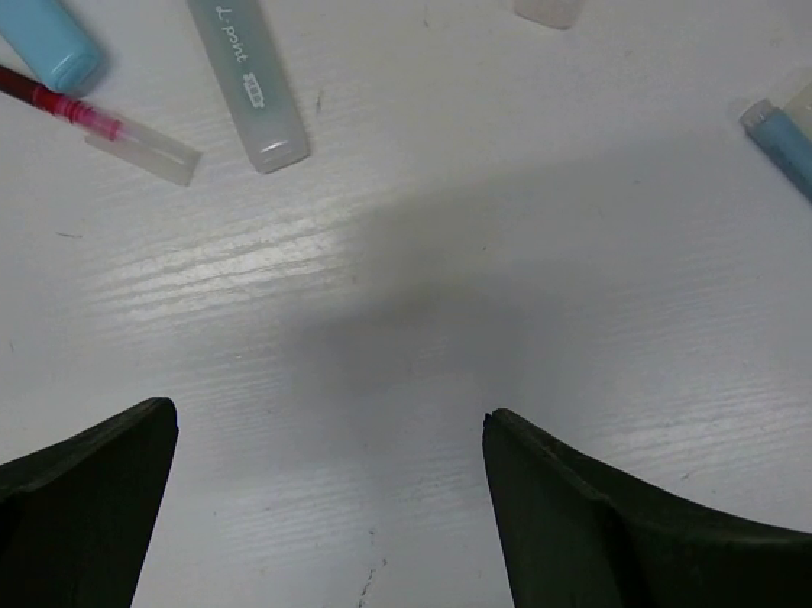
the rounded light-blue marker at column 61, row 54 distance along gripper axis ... 132 millimetres
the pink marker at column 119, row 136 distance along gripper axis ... 127 millimetres
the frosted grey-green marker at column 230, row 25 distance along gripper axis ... 153 millimetres
